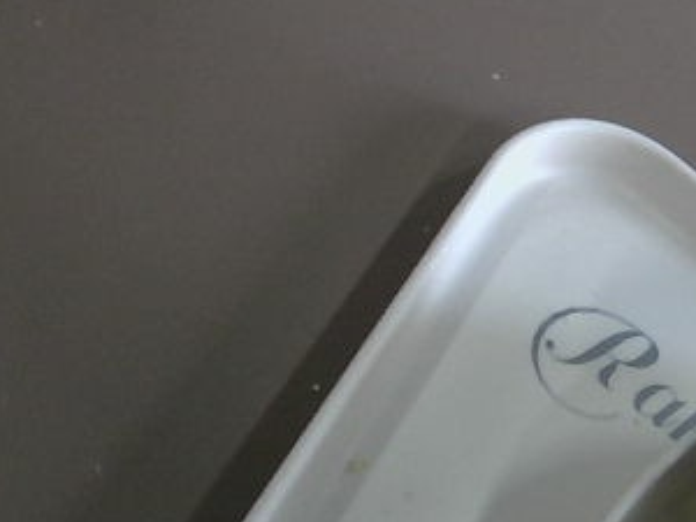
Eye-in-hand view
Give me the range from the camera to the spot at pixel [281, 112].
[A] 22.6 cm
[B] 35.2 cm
[A] 22.6 cm
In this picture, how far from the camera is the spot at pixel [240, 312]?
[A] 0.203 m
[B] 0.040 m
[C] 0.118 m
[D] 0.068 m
[A] 0.203 m
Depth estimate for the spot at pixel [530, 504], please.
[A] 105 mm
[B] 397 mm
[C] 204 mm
[C] 204 mm
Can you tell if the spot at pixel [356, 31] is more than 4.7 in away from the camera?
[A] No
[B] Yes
[B] Yes
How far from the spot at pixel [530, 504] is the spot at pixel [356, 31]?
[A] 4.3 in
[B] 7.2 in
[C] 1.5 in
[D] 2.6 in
[A] 4.3 in
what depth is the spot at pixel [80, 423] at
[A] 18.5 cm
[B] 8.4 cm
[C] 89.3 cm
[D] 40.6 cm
[A] 18.5 cm
